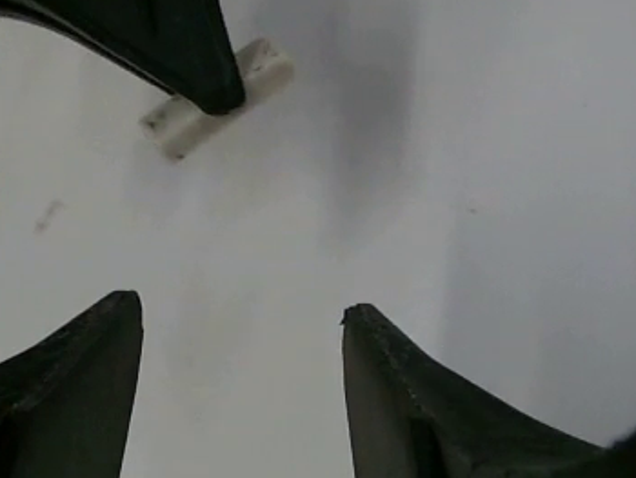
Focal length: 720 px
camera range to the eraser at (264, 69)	0.244 m
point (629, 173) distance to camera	0.332 m
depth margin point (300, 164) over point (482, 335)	0.070 m
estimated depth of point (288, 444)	0.344 m
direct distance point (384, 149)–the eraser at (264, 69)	0.149 m
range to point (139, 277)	0.413 m
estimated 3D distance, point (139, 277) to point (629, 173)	0.264 m
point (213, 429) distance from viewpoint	0.360 m
